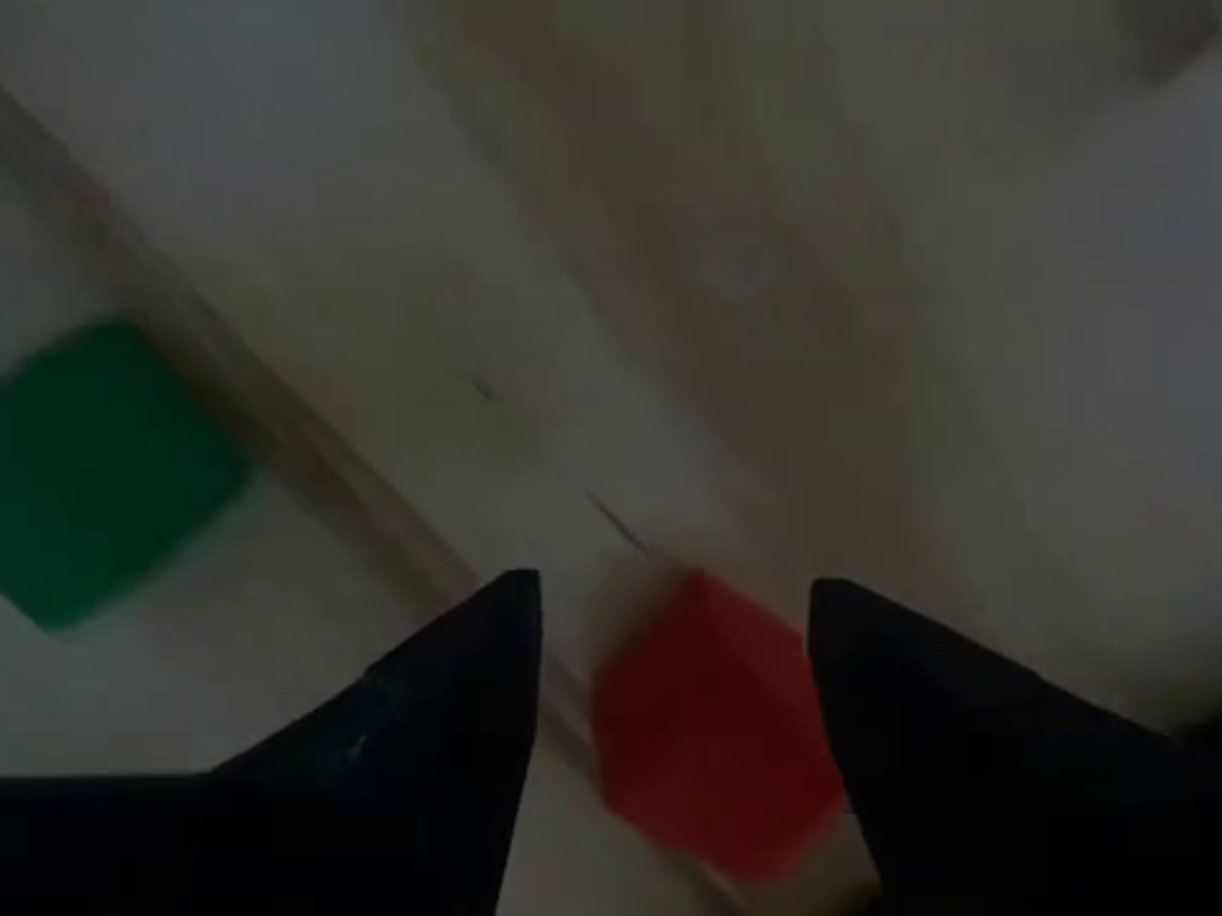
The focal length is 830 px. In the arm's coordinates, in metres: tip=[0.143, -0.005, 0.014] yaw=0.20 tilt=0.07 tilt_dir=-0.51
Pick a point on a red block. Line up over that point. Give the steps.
Red block: pixel (716, 726)
Where the gripper would land: (663, 513)
Gap right in the picture ≈ 0.007 m
Gap up in the picture ≈ -0.026 m
Picture right, in the arm's axes = (cos(yaw), sin(yaw)) = (cos(0.20), sin(0.20)) = (0.980, 0.199)
Picture up, in the arm's axes = (-sin(yaw), cos(yaw)) = (-0.199, 0.980)
Move = gap right * picture right + gap up * picture up = 0.007 * (0.980, 0.199) + (-0.026) * (-0.199, 0.980) = (0.012, -0.024) m
Target = tip + move = (0.143, -0.005) + (0.012, -0.024) = (0.155, -0.029) m
Length of the move = sqrt(0.012^2 + (-0.024)^2) = 0.027 m
Lined up to begin with (within 0.02 m)? 0.027 >= 0.02, so no
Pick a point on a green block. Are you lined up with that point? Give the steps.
Green block: pixel (57, 469)
Where the gripper would land: (663, 513)
Gap right in the picture ≈ -0.081 m
Gap up in the picture ≈ 0.016 m
Picture right, in the arm's axes = (cos(yaw), sin(yaw)) = (cos(0.20), sin(0.20)) = (0.980, 0.199)
Picture up, in the arm's axes = (-sin(yaw), cos(yaw)) = (-0.199, 0.980)
Move = gap right * picture right + gap up * picture up = -0.081 * (0.980, 0.199) + 0.016 * (-0.199, 0.980) = (-0.083, 0.000) m
Target = tip + move = (0.143, -0.005) + (-0.083, 0.000) = (0.060, -0.005) m
Length of the move = sqrt((-0.083)^2 + 0.000^2) = 0.083 m
Lined up (within 0.02 m)? 0.083 >= 0.02, so no
